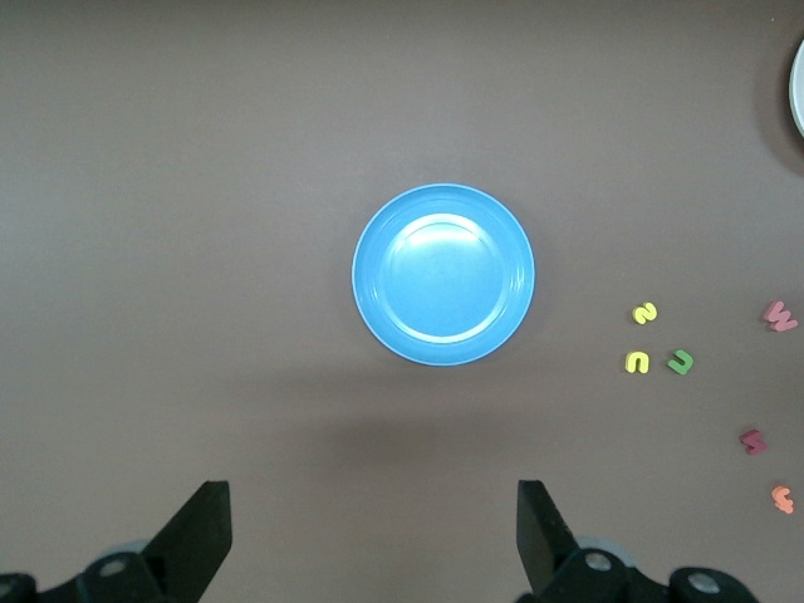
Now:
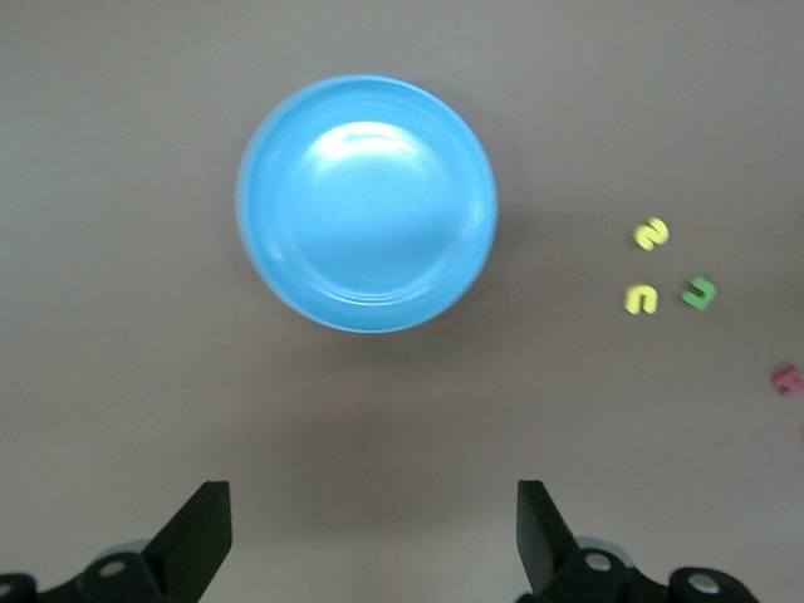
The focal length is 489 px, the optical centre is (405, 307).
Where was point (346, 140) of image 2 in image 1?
[431, 224]
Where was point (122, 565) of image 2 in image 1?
on the gripper
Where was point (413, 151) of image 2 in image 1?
[478, 237]
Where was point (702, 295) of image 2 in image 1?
[683, 364]
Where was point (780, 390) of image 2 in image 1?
[747, 448]
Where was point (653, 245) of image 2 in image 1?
[647, 322]
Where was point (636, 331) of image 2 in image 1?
[632, 386]
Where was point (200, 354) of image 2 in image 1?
[295, 371]
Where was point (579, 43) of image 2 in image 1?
[596, 178]
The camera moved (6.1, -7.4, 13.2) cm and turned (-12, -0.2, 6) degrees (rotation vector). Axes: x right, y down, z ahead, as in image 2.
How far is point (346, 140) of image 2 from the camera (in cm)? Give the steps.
Match in image 1: (431, 224)
Lens distortion: small
With the camera's turn undone = (431, 224) rotated by (12, 0.2, -6) degrees = (419, 111)
Parallax in x = 419 - 346 = 73 px
Pixels from centre = 419 - 405 = 14 px
Depth = (focal length * move right - pixels from centre * move ahead) / parallax = (489 * 6.1 - 14 * 13.2) / 73 = (2982.9 - 184.8) / 73 = 2798.1 / 73 = 38.3 cm
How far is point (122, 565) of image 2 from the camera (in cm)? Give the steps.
Match in image 1: it moves with the camera, so can't triangulate
Estimated depth ~ 10.3 cm
